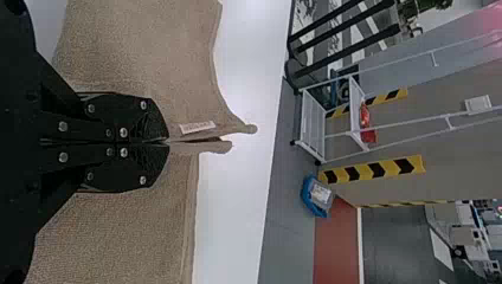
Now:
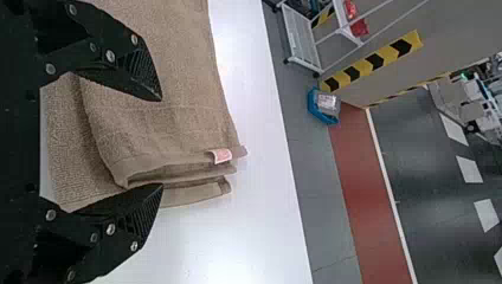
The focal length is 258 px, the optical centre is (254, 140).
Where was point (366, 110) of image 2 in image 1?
[357, 210]
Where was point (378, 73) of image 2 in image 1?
[377, 182]
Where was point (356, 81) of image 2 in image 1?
[355, 182]
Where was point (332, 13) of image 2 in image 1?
[347, 112]
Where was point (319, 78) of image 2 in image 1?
[319, 167]
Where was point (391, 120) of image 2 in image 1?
[380, 225]
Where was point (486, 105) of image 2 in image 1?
[476, 234]
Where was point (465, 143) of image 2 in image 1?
[451, 268]
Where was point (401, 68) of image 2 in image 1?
[401, 184]
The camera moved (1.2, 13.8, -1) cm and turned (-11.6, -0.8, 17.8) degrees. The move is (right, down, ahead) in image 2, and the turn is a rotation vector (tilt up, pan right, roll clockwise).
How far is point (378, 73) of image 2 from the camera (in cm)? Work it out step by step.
Match in image 1: (377, 182)
Lens distortion: small
With the camera's turn undone = (377, 182) rotated by (11.6, 0.8, -17.8) degrees = (381, 90)
Disparity in y = 90 - 73 = 17 px
Pixels from centre = 90 - 140 = -50 px
Depth = (focal length × move down - pixels from centre × move ahead) / disparity = (258 × 13.8 - (-50) × (-1)) / 17 = (3560.4 - 50) / 17 = 3510.4 / 17 = 206.5 cm
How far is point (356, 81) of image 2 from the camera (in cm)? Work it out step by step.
Match in image 1: (355, 182)
Lens distortion: small
With the camera's turn undone = (355, 182) rotated by (11.6, 0.8, -17.8) degrees = (359, 97)
Disparity in y = 97 - 81 = 16 px
Pixels from centre = 97 - 140 = -43 px
Depth = (focal length × move down - pixels from centre × move ahead) / disparity = (258 × 13.8 - (-43) × (-1)) / 16 = (3560.4 - 43) / 16 = 3517.4 / 16 = 219.8 cm
